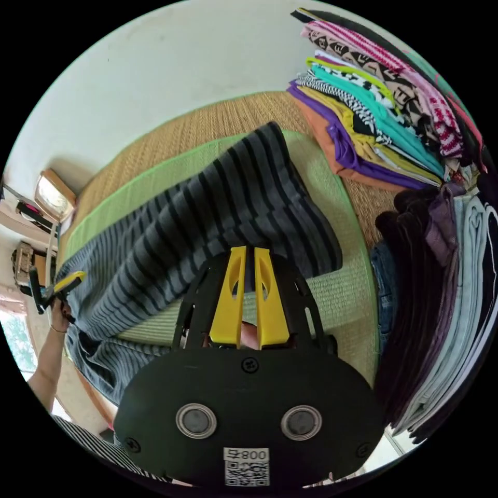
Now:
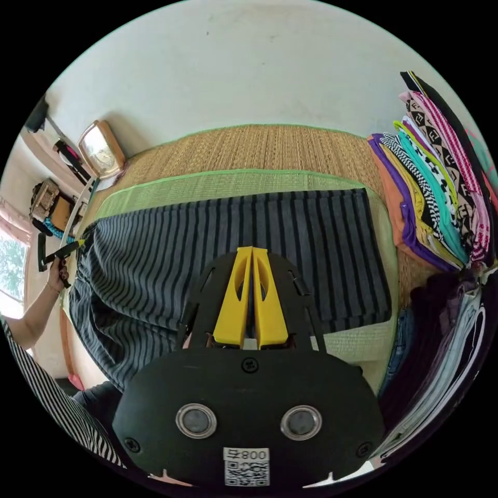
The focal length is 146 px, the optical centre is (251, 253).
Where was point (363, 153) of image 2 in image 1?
[285, 103]
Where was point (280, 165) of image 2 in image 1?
[194, 144]
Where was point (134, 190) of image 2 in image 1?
[85, 222]
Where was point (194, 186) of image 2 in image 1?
[125, 198]
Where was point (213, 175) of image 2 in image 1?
[137, 181]
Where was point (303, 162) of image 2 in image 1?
[216, 133]
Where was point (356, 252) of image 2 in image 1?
[285, 197]
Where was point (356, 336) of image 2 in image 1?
[319, 298]
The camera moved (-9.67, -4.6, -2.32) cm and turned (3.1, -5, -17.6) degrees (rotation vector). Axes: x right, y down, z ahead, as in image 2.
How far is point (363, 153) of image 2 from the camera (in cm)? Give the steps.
In image 1: (285, 103)
Lens distortion: too large to triangulate
Depth ~ 28.6 cm
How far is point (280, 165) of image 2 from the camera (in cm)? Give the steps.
In image 1: (194, 144)
Lens distortion: too large to triangulate
Depth ~ 30.6 cm
